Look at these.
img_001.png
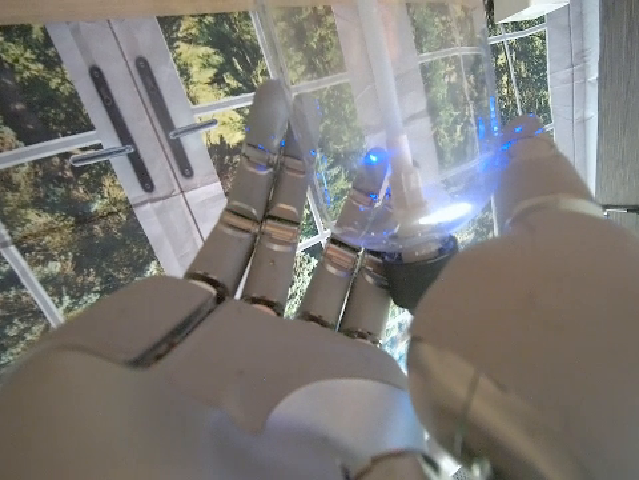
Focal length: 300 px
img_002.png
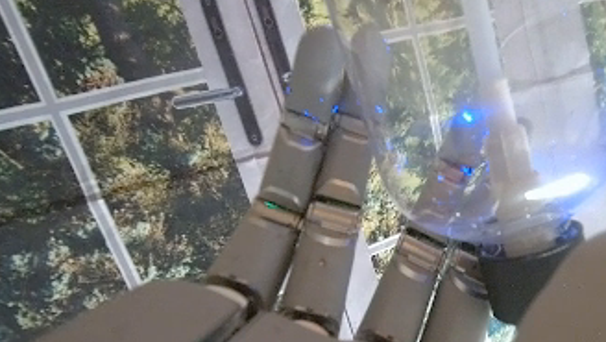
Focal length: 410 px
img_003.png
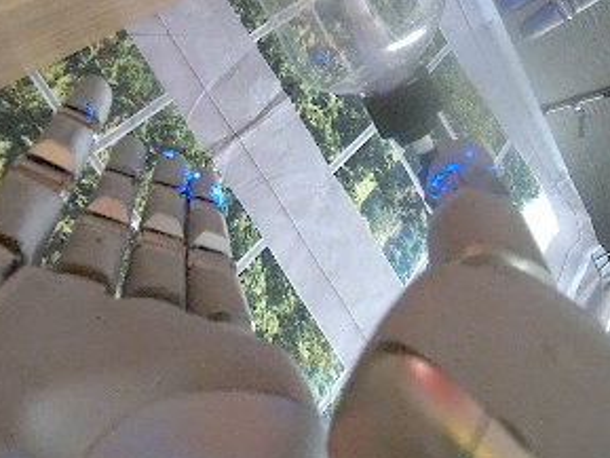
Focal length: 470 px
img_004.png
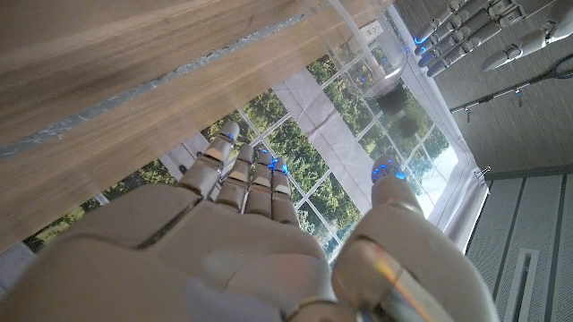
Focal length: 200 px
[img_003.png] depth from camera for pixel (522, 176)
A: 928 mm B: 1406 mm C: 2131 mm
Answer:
A
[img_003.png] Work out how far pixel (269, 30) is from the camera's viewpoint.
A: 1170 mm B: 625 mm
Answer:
B
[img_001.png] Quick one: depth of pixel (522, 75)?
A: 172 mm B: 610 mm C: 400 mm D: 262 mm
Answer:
B
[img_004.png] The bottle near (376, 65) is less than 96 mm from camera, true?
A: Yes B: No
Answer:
B
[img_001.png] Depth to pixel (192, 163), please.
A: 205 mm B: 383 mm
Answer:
B
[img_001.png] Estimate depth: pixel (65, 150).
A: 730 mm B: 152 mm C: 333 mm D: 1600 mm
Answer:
C
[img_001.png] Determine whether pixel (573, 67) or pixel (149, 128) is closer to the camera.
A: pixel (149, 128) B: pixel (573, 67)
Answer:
A
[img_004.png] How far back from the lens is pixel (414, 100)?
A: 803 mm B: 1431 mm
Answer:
A
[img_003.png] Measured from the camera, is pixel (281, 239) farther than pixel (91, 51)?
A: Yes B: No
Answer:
A
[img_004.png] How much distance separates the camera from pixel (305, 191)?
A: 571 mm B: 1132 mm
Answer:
A
